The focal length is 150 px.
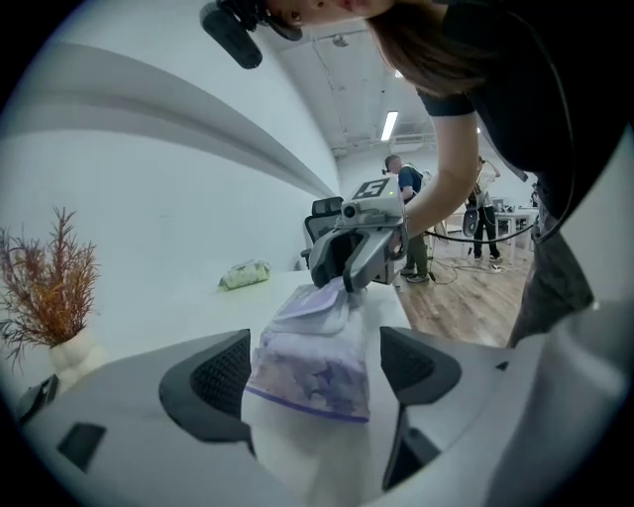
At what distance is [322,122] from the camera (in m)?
2.642

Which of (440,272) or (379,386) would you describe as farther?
(440,272)

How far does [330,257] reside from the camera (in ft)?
0.618

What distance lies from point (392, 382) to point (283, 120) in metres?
1.495

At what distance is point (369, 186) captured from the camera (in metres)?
0.221

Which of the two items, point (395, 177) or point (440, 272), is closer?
point (395, 177)

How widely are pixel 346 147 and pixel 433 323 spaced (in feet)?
15.131

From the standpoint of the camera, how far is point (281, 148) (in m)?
0.915

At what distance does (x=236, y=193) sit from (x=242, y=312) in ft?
2.113

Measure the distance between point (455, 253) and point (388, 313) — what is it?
341.1cm

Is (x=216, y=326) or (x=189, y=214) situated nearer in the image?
(x=216, y=326)

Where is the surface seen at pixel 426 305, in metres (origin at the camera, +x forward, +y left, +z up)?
(1.242, -1.081, -0.501)

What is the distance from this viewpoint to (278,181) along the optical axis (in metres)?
1.139

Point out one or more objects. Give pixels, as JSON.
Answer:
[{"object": "pack", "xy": [309, 364]}]

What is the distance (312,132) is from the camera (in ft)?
6.182

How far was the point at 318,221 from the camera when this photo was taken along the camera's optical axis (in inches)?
59.70

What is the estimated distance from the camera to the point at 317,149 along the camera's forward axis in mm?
2035

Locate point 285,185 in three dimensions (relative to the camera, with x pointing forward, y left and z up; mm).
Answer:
(1249, 277, 620)
